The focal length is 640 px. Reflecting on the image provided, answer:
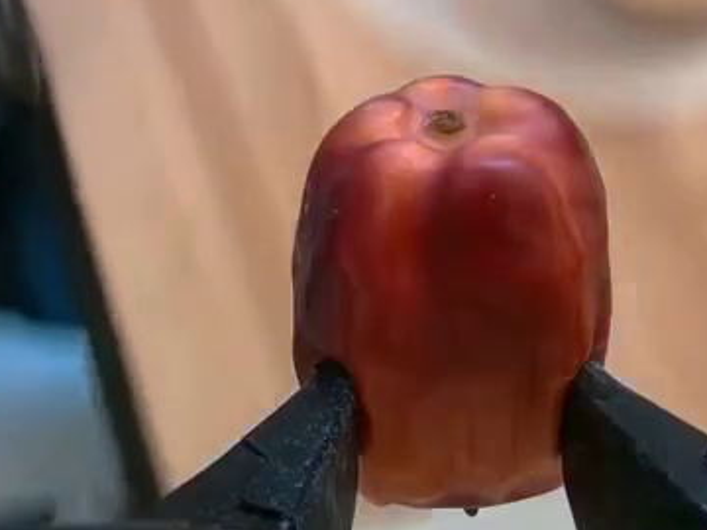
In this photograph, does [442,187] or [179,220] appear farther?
[179,220]

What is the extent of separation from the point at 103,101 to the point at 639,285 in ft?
0.950

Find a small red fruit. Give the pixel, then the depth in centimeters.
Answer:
(450, 285), 8.9 centimeters

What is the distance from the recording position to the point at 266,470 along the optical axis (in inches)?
2.71

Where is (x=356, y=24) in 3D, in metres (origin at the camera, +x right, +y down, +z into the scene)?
(0.002, -0.120, 0.324)

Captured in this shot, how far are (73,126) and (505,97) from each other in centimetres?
31.5

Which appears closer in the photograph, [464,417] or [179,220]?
[464,417]

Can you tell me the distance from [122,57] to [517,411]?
0.331 m

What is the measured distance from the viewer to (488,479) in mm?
101

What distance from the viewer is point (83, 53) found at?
1.205ft

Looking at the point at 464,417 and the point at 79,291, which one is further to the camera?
the point at 79,291

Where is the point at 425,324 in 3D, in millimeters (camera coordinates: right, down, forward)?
(10, 9, 91)

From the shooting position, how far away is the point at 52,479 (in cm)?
33.0

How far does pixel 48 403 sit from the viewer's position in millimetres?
335

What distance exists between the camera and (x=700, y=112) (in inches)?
10.63

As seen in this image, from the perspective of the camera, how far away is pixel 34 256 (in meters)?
0.352

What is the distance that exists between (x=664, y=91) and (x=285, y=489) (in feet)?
0.891

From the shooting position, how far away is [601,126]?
28.2 centimetres
